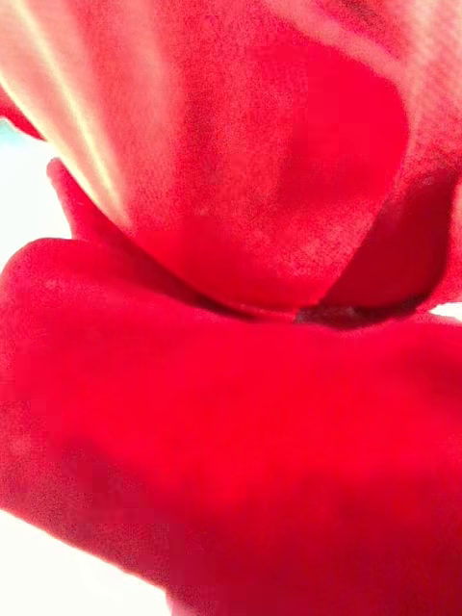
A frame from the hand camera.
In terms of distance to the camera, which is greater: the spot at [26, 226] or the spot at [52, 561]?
the spot at [26, 226]
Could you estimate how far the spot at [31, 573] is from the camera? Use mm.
around 384 mm
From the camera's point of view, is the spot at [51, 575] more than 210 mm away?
yes
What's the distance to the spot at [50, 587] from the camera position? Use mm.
around 393 mm
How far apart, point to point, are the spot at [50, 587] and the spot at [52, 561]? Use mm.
around 23 mm
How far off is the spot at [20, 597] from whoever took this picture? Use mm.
around 367 mm
